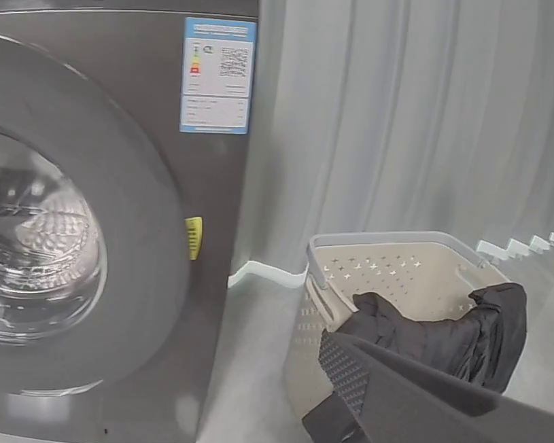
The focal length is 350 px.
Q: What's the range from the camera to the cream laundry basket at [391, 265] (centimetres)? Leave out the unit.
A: 84.1
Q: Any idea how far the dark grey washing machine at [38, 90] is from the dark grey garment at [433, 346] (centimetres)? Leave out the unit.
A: 62.9
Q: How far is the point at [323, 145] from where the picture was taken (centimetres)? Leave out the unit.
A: 100.9
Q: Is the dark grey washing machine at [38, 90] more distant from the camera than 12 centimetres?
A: Yes.
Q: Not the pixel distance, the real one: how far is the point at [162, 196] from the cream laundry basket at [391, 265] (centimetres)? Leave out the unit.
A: 65.6
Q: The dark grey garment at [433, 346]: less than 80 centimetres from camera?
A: Yes.
